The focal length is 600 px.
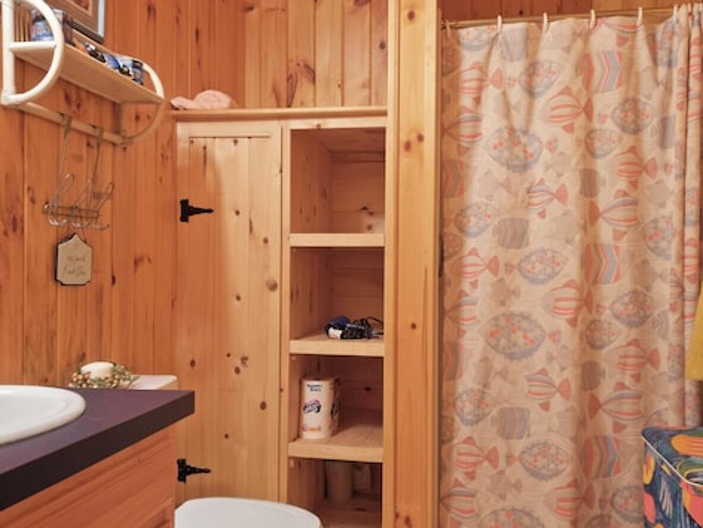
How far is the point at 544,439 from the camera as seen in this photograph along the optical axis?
1.92 meters

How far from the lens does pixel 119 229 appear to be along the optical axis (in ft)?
6.32

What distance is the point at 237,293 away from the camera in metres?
2.25

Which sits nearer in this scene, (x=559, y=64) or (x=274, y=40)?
(x=559, y=64)

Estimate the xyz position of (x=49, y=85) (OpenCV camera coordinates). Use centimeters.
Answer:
(-68, -40, 140)

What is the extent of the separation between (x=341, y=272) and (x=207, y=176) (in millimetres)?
764

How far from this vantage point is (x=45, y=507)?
2.64ft

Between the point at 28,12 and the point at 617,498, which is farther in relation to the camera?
the point at 617,498

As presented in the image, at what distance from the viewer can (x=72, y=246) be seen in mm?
1661

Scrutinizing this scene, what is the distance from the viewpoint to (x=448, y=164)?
205cm

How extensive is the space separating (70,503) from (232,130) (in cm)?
163

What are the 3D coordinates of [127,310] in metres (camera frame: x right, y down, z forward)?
(-0.71, 0.15, 1.96)

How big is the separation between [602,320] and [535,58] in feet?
2.94

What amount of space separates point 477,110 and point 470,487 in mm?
1261

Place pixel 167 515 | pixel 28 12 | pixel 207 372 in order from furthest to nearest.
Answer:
1. pixel 207 372
2. pixel 28 12
3. pixel 167 515

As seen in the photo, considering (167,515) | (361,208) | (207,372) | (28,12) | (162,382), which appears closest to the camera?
(167,515)

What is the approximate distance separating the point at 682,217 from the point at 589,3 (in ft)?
4.21

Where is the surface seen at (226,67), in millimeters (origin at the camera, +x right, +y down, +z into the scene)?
(-545, -860, 2680)

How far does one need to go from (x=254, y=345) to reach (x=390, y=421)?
586mm

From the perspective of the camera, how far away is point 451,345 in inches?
79.6

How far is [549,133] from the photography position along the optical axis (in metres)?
1.95

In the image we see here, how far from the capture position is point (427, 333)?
1.97 meters
